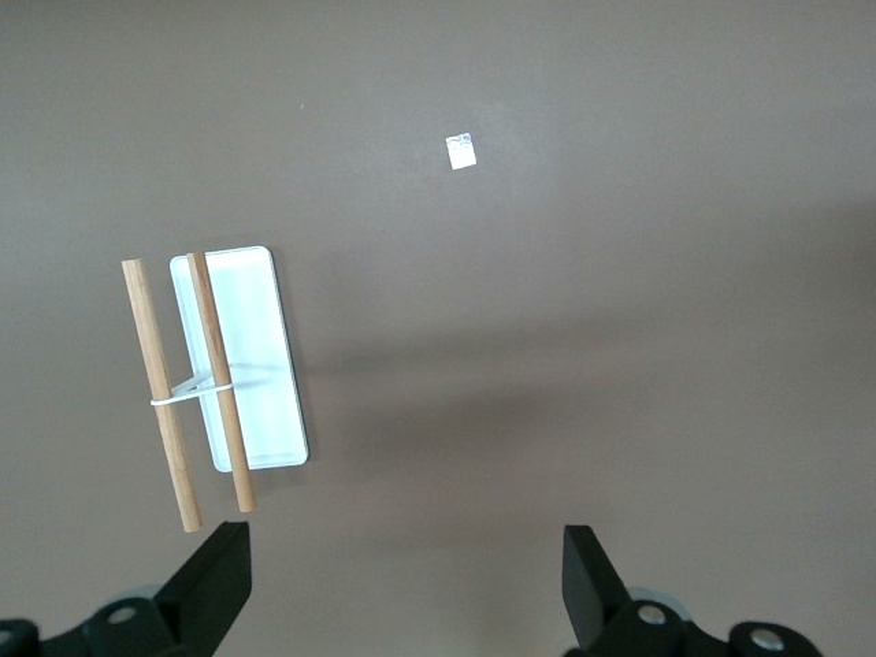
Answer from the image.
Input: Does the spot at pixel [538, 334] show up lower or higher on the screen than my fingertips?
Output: Higher.
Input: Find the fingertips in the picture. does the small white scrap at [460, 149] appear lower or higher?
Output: Higher.
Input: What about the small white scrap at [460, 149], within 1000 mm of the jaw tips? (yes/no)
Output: Yes.
